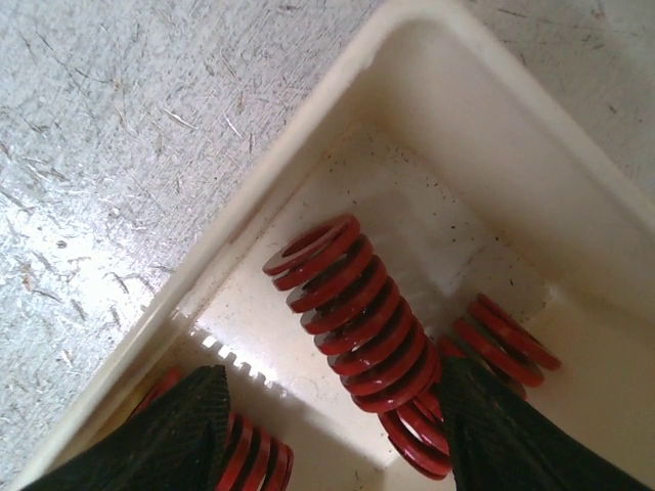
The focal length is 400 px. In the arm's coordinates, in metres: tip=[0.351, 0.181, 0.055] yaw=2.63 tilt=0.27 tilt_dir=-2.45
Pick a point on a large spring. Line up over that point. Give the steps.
Large spring: at (358, 317)
Spot straight below the gripper: (323, 351)
Error right in the picture ≈ 0.009 m
Error up in the picture ≈ 0.010 m
Picture right, in the arm's axes = (cos(yaw), sin(yaw)) = (cos(2.63), sin(2.63)) = (-0.872, 0.490)
Picture up, in the arm's axes = (-sin(yaw), cos(yaw)) = (-0.490, -0.872)
Move = error right · picture right + error up · picture up = 0.009 · (-0.872, 0.490) + 0.010 · (-0.490, -0.872) = (-0.013, -0.004) m
Target = tip + move = (0.351, 0.181) + (-0.013, -0.004) = (0.338, 0.177) m
Length of the move = √((-0.013)² + (-0.004)²) = 0.014 m
Lined up to begin with (within 0.02 m)? 0.014 < 0.02, so yes
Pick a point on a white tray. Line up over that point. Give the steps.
White tray: at (476, 188)
Spot straight below the gripper: (323, 351)
Error right in the picture ≈ 0.041 m
Error up in the picture ≈ 0.044 m
Picture right, in the arm's axes = (cos(yaw), sin(yaw)) = (cos(2.63), sin(2.63)) = (-0.872, 0.490)
Picture up, in the arm's axes = (-sin(yaw), cos(yaw)) = (-0.490, -0.872)
Move = error right · picture right + error up · picture up = 0.041 · (-0.872, 0.490) + 0.044 · (-0.490, -0.872) = (-0.057, -0.018) m
Target = tip + move = (0.351, 0.181) + (-0.057, -0.018) = (0.294, 0.163) m
Length of the move = √((-0.057)² + (-0.018)²) = 0.060 m
Lined up to begin with (within 0.02 m)? 0.060 ≥ 0.02, so no
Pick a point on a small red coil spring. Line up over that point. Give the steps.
Small red coil spring: at (258, 462)
Spot straight below the gripper: (323, 351)
Error right in the picture ≈ -0.021 m
Error up in the picture ≈ -0.040 m
Picture right, in the arm's axes = (cos(yaw), sin(yaw)) = (cos(2.63), sin(2.63)) = (-0.872, 0.490)
Picture up, in the arm's axes = (-sin(yaw), cos(yaw)) = (-0.490, -0.872)
Move = error right · picture right + error up · picture up = -0.021 · (-0.872, 0.490) + (-0.040) · (-0.490, -0.872) = (0.038, 0.025) m
Target = tip + move = (0.351, 0.181) + (0.038, 0.025) = (0.389, 0.206) m
Length of the move = √(0.038² + 0.025²) = 0.045 m
Lined up to begin with (within 0.02 m)? 0.045 ≥ 0.02, so no
